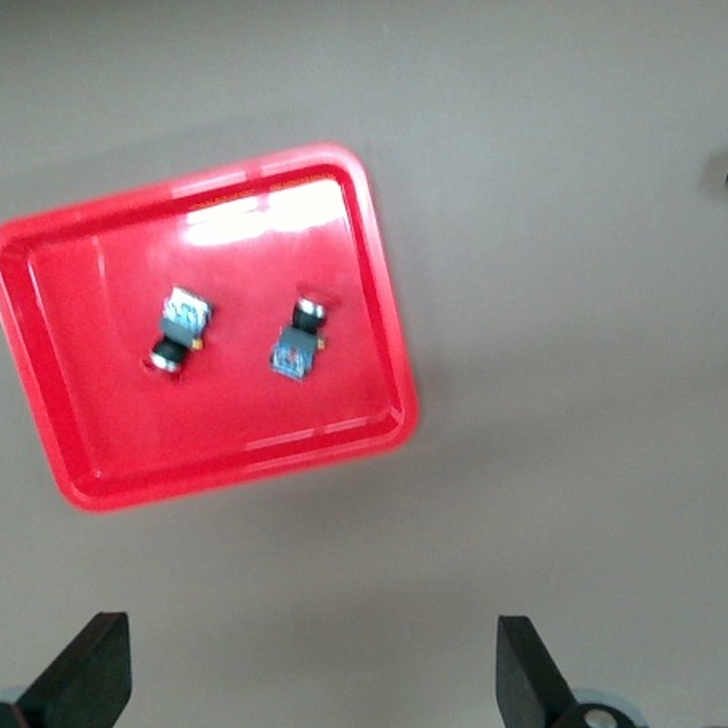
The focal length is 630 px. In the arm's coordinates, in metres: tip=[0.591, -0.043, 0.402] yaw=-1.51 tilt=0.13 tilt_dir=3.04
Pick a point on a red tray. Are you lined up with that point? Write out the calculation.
Red tray: at (256, 233)
Spot straight below the gripper: (352, 365)
Gap right in the image ≈ -0.081 m
Gap up in the image ≈ 0.117 m
Image right, in the arm's axes = (cos(yaw), sin(yaw)) = (cos(-1.51), sin(-1.51)) = (0.061, -0.998)
Image up, in the arm's axes = (-sin(yaw), cos(yaw)) = (0.998, 0.061)
Move = gap right * image right + gap up * image up = -0.081 * (0.061, -0.998) + 0.117 * (0.998, 0.061) = (0.112, 0.088) m
Goal = tip + move = (0.591, -0.043) + (0.112, 0.088) = (0.703, 0.045) m
Distance to move = sqrt(0.112^2 + 0.088^2) = 0.142 m
Lined up (within 0.02 m)? 0.142 >= 0.02, so no
